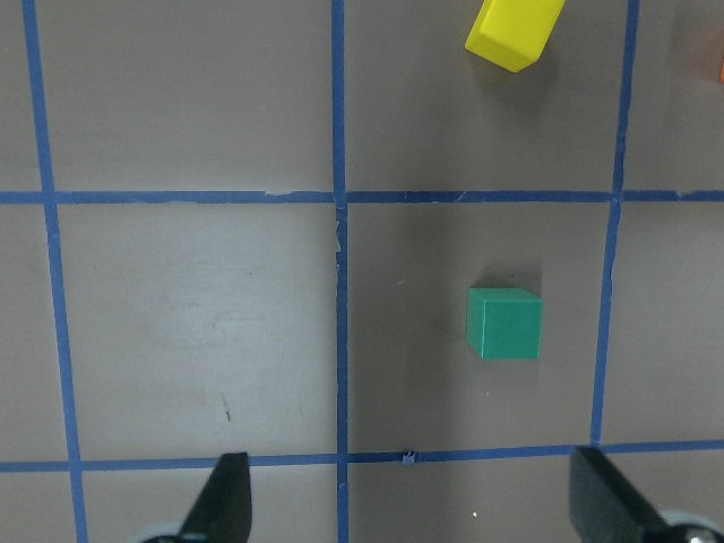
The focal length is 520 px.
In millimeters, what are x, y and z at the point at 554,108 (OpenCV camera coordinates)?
(159, -139, 439)

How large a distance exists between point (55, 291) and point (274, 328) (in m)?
0.185

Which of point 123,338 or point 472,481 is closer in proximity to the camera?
point 123,338

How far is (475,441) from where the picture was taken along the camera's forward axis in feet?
1.602

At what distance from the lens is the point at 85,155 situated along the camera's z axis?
423 millimetres

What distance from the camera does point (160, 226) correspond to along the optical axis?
17.19 inches

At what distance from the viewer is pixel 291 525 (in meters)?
0.492

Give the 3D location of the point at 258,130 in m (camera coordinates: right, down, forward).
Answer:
(-0.087, -0.117, 0.428)

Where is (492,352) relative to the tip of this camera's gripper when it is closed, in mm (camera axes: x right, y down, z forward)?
(90, 6, 261)

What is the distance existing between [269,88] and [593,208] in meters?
0.292

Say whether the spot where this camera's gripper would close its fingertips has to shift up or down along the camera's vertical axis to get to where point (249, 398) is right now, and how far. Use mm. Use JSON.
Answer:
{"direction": "down", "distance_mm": 54}

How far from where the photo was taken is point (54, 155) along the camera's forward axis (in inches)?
16.59

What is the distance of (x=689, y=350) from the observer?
486mm

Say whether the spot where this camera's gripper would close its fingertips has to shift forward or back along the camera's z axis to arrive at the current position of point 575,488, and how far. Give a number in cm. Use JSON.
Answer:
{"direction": "back", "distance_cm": 1.9}

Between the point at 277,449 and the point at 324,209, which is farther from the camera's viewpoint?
the point at 277,449

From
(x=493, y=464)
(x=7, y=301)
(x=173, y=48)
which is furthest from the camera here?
(x=493, y=464)

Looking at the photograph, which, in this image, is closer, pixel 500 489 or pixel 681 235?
pixel 681 235

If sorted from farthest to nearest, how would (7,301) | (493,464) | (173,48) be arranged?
(493,464) → (7,301) → (173,48)

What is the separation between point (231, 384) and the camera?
1.524 feet

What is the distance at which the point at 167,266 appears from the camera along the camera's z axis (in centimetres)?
44.3

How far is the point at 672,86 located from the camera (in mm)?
442

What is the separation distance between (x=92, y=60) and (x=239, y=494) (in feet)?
1.311

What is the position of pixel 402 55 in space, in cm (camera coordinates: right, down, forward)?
(3.0, -17.6, 42.4)

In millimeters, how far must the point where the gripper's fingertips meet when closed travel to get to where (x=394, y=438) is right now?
337

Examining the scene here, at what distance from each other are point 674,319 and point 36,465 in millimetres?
591

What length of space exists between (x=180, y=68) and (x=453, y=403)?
36.7cm

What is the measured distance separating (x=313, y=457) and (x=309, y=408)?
0.156 feet
